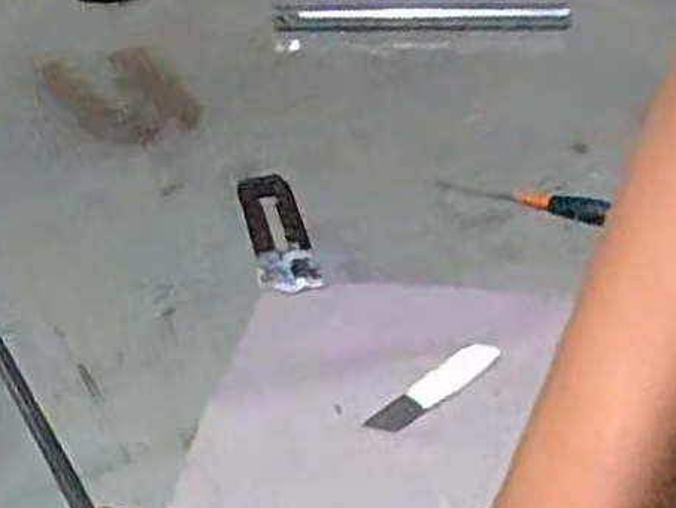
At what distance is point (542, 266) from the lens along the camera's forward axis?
75.1 cm

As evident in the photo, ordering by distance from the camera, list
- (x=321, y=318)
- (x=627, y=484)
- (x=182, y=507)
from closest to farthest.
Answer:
(x=627, y=484) < (x=182, y=507) < (x=321, y=318)

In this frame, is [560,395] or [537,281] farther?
[537,281]

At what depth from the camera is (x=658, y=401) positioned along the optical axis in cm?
34.1

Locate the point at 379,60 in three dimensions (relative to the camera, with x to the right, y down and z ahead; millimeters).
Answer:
(41, -192, 1086)

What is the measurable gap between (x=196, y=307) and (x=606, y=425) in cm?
43.5

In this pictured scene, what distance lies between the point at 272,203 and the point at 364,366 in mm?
210

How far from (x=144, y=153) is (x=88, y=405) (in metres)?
0.341

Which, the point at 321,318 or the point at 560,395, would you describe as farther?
the point at 321,318

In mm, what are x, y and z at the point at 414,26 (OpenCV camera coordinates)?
(76, -230, 1108)

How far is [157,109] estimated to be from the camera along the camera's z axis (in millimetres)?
985

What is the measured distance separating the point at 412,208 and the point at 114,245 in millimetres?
225

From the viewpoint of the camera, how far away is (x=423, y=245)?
2.571 ft

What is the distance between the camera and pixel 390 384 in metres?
0.665

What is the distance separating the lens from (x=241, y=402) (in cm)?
64.7

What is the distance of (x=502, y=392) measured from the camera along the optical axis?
2.131ft

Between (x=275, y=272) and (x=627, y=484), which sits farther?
(x=275, y=272)

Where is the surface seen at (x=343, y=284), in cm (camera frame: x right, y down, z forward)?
(0.4, 2.1, 75.0)

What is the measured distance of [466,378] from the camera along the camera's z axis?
66.2cm

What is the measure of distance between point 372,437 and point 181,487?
113 millimetres

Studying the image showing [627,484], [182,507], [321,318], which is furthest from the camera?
[321,318]

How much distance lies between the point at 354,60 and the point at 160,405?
20.88 inches

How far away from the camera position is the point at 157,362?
0.694 meters
